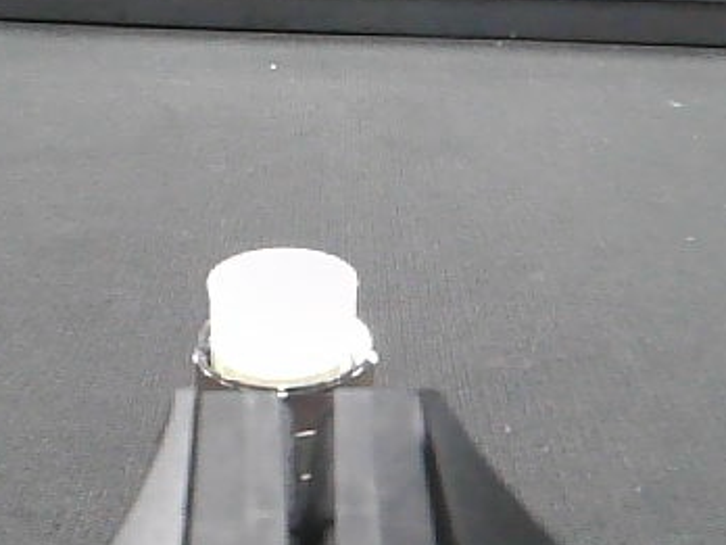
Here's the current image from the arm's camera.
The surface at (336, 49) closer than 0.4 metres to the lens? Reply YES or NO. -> NO
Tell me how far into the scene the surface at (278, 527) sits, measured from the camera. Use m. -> 0.092
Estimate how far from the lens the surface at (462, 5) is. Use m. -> 0.916
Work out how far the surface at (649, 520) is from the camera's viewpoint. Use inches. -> 14.1
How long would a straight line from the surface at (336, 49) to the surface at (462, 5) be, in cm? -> 12.2
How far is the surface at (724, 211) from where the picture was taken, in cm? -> 60.1
